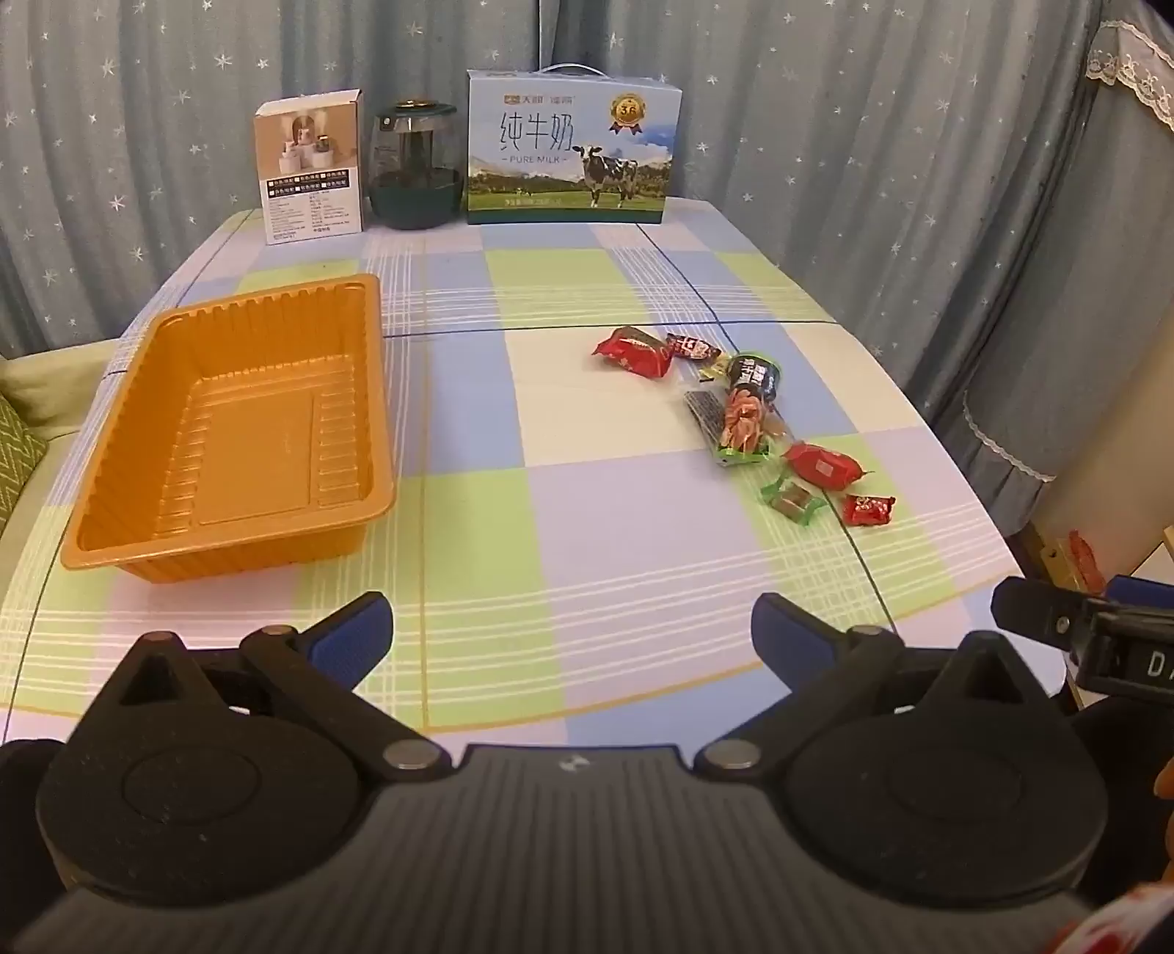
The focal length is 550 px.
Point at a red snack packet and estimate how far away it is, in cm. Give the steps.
Pixel: (633, 349)
Edge pixels: (609, 337), (669, 367)
Apparent size = sqrt((669 - 609)^2 + (367 - 337)^2) = 67 px
Real size: about 5.7 cm
Distance from the camera = focal length * real size / apparent size = 550 * 5.7 / 67 = 46.8 cm
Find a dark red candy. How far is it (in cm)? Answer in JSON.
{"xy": [862, 511], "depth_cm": 36.2}
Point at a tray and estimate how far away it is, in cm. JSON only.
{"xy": [242, 448], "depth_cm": 36.6}
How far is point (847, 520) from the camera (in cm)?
36.8
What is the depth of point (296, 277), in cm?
54.8
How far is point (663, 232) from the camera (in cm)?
70.9
